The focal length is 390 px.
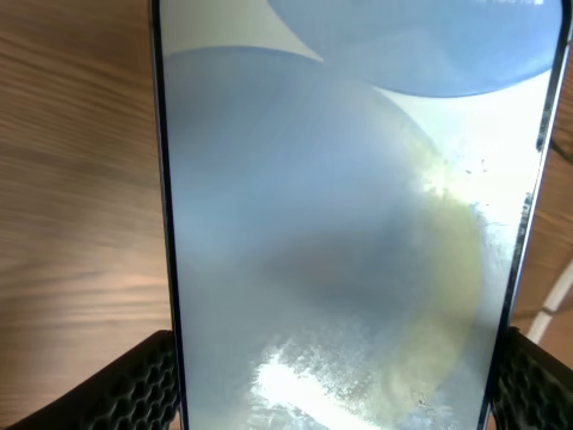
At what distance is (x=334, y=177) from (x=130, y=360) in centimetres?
5.5

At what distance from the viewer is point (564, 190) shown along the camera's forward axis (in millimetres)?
425

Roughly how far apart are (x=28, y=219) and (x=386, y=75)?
0.326 metres

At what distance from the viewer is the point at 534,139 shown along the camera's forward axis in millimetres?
65

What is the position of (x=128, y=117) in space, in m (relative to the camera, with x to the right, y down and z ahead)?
(-0.115, -0.071, 0.296)

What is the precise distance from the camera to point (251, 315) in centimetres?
8.3

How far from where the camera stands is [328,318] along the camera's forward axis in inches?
3.20

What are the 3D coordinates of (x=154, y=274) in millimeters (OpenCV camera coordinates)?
(-115, 52, 355)

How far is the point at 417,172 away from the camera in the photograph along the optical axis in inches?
2.78

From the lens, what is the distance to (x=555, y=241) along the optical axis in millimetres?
459

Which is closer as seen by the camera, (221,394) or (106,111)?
(221,394)

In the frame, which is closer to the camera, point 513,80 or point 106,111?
point 513,80

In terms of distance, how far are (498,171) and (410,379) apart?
0.158ft

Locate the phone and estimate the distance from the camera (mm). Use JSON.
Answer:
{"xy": [358, 215], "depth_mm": 75}

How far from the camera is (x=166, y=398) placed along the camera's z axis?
0.299 ft

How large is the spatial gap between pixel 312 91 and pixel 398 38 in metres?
0.017

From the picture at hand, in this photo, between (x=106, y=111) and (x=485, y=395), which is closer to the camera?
(x=485, y=395)

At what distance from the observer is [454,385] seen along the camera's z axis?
0.269 feet
